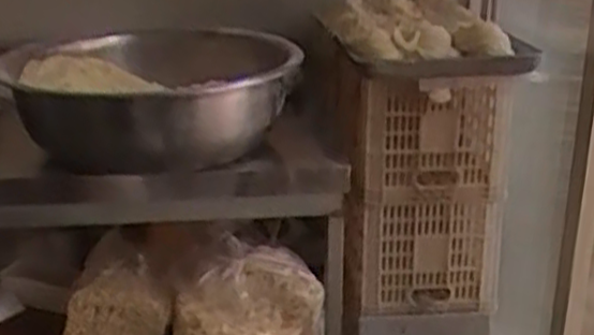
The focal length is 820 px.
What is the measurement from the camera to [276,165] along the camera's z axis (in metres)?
1.514

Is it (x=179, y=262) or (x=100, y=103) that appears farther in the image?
(x=179, y=262)

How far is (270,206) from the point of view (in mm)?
1449

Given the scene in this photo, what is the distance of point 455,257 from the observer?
6.240ft

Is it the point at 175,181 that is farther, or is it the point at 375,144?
the point at 375,144

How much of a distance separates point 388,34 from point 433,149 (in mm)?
332

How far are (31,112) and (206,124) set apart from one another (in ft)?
0.981

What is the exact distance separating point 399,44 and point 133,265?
723 millimetres

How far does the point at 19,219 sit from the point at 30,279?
1.335 ft

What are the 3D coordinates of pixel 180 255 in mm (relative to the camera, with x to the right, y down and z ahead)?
(-278, 209, 1968)

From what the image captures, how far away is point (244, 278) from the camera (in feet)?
5.429

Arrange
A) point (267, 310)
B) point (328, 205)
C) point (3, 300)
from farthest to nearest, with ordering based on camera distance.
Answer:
point (3, 300)
point (267, 310)
point (328, 205)

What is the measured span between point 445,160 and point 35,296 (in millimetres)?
959

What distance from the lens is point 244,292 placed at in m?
1.653

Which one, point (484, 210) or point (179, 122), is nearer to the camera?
point (179, 122)

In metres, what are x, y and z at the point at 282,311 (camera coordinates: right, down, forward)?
(-0.029, 0.289, 1.640)

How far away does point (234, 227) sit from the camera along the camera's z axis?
2.008 m

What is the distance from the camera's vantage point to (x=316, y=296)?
1712 mm

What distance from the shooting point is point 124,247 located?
175.0cm

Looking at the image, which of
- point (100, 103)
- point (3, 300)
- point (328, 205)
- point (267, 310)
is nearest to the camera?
point (100, 103)

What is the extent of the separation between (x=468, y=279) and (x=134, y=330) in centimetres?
79.1

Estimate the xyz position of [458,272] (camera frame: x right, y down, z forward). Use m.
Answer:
(0.382, 0.247, 1.926)

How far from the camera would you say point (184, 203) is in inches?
57.62
